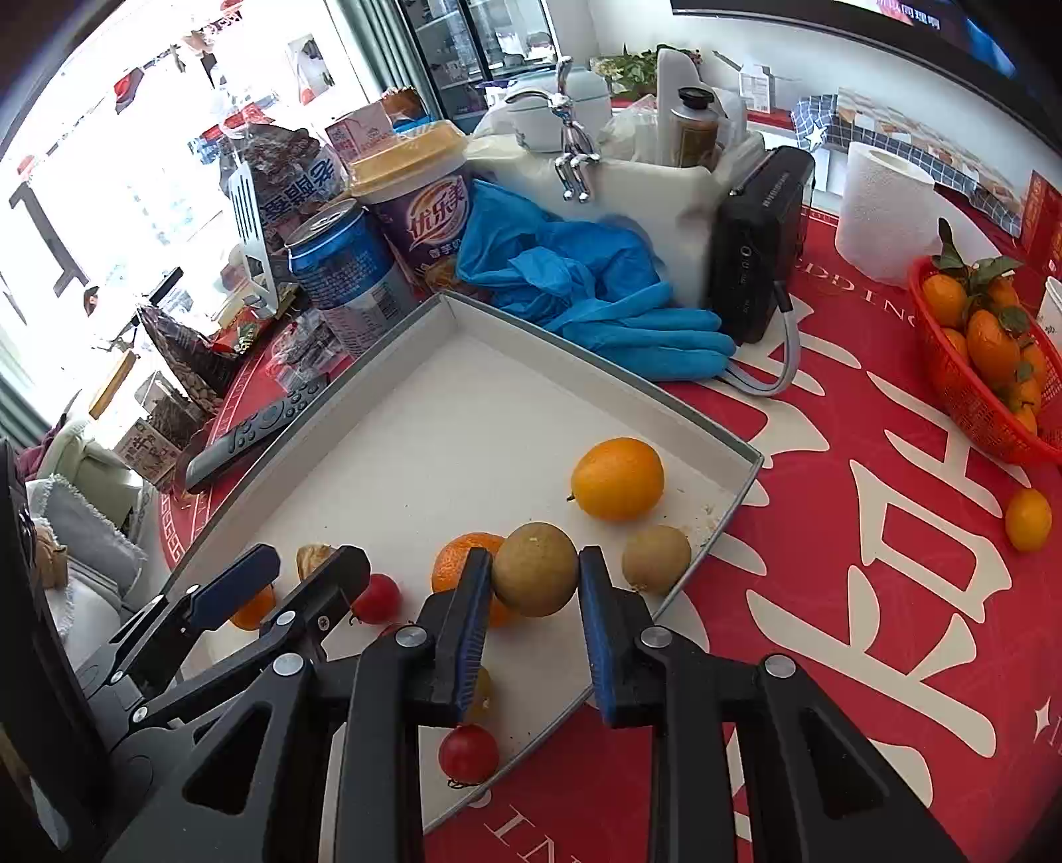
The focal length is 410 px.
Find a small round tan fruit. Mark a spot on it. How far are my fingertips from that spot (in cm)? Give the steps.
Where the fingertips would meet: at (538, 566), depth ≈ 12.9 cm
Small round tan fruit: at (536, 564), depth ≈ 10.8 cm
Forward = object depth - fingertip depth = 10.8 - 12.9 = -2.1 cm
Right of the fingertips ≈ -0.1 cm
Down from the fingertips ≈ -0.7 cm
Distance = √(forward² + right² + down²) = √((-2.1)² + (-0.1)² + (-0.7)²) = 2.2 cm
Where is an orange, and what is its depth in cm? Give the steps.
Position in the image: (617, 480)
Edges: (571, 489), (663, 470)
Size in pixels = √((663 - 571)² + (489 - 470)²) = 94 px
Physical size ≈ 3.7 cm
Distance from the camera = focal length · physical size / size in pixels = 410 · 3.7 / 94 = 16.1 cm
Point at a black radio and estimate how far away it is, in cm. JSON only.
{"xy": [761, 226], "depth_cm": 14.6}
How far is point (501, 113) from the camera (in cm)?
23.0
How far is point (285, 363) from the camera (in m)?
0.285
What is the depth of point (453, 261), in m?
0.249
